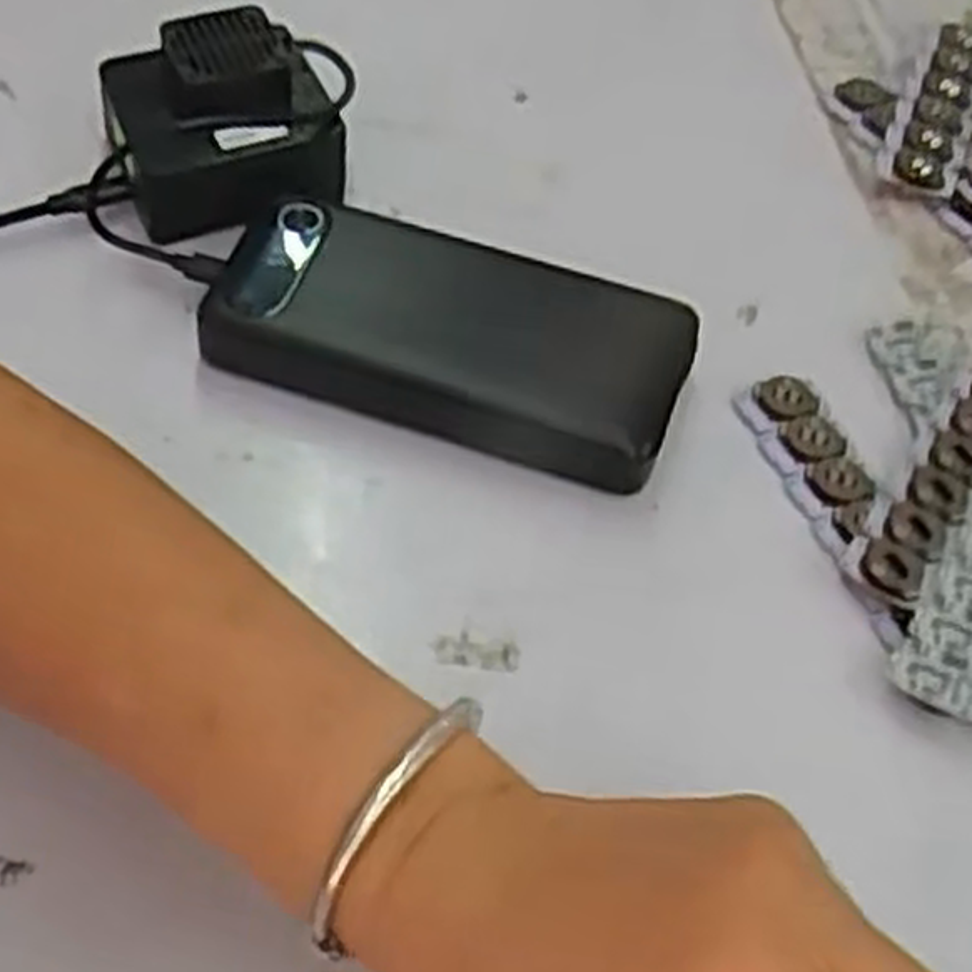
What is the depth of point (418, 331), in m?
0.430
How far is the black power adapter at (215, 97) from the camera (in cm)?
48.7
